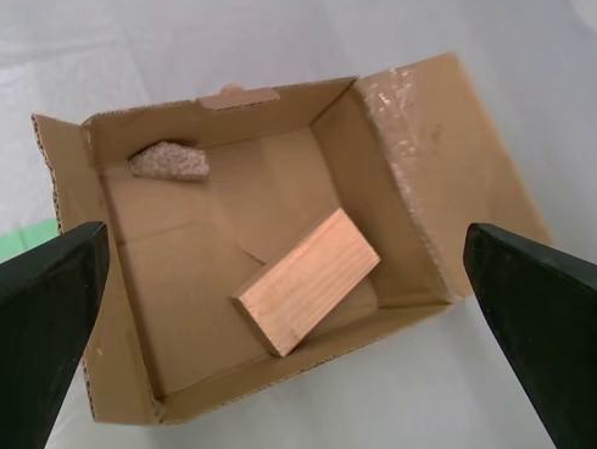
> Find the true width of the pale tan wooden block. Answer in a sentence.
My estimate is 0.059 meters.
> Sanity check: how long is the pale tan wooden block really? Answer in a sentence.
I'd put the pale tan wooden block at 0.124 meters.
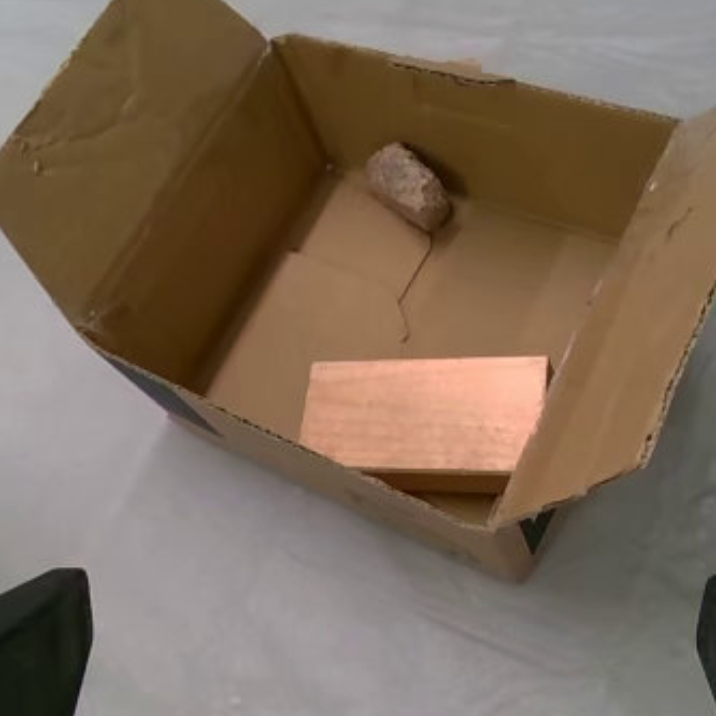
> Find the true width of the pinkish rough rock. Answer in a sentence.
My estimate is 0.032 meters.
> Sanity check: how long is the pinkish rough rock really? Answer in a sentence.
I'd put the pinkish rough rock at 0.061 meters.
